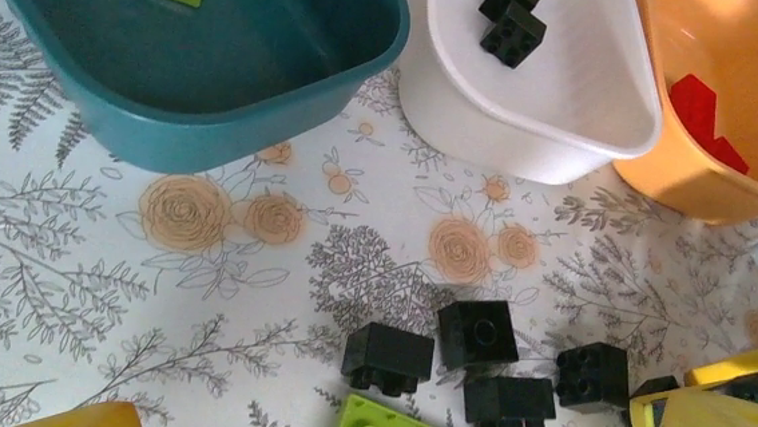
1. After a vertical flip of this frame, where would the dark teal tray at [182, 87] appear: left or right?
left
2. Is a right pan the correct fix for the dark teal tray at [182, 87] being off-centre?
no
